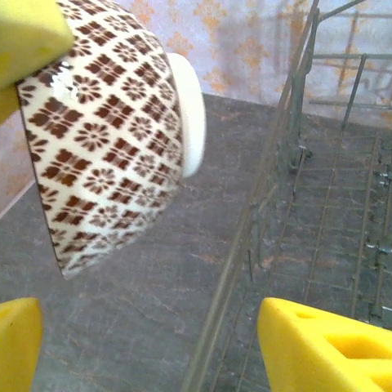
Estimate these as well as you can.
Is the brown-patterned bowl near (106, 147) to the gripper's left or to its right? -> Left.
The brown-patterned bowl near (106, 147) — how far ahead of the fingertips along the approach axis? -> About 1.4 cm.
